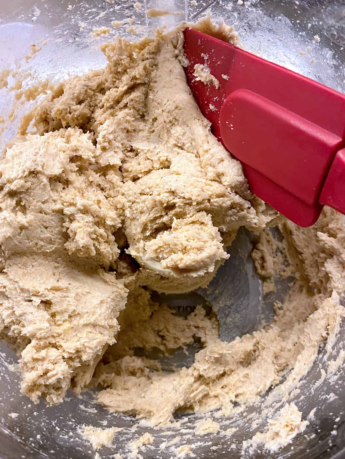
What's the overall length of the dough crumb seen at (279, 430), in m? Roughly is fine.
About 0.03m, I think.
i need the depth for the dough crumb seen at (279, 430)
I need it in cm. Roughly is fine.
Looks like 21cm.
